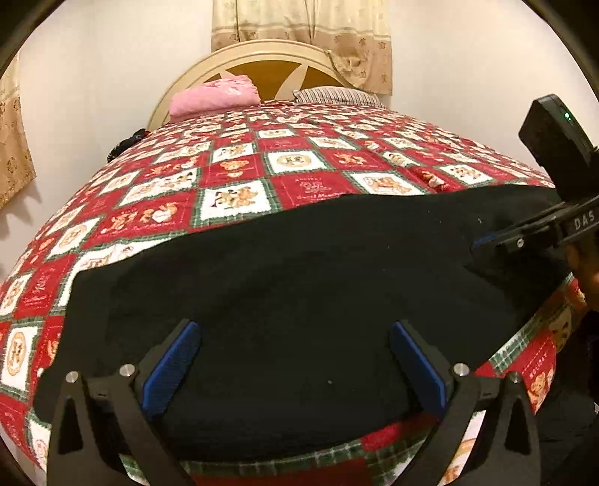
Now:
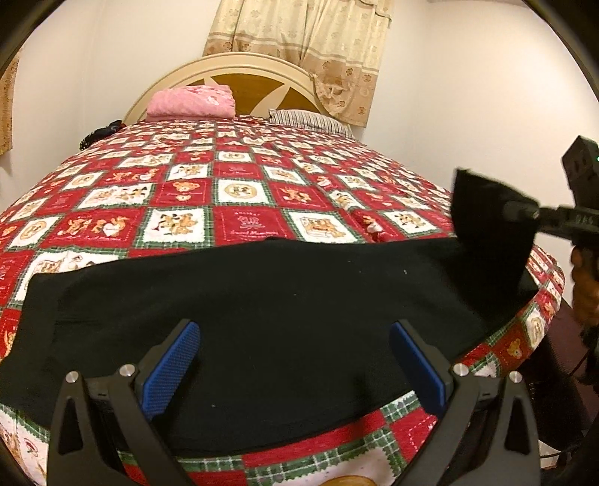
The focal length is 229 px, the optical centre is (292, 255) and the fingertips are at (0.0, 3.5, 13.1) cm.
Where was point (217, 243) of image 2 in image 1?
[285, 208]
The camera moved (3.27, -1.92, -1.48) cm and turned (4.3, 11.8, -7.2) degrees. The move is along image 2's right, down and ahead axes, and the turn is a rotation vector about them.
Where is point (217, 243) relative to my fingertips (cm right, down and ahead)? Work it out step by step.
In image 1: (285, 208)
Lens distortion: too large to triangulate
Depth by eye ≈ 23.3 cm
Right of the camera ≈ -7.9 cm
Down from the camera ≈ -1.4 cm
Offset = (right, down, depth) - fingertips = (-7.9, -1.4, 23.3) - (0.0, 3.5, 13.1) = (-7.9, -4.9, 10.2) cm
If I closed now, would that point be between the fingertips? no
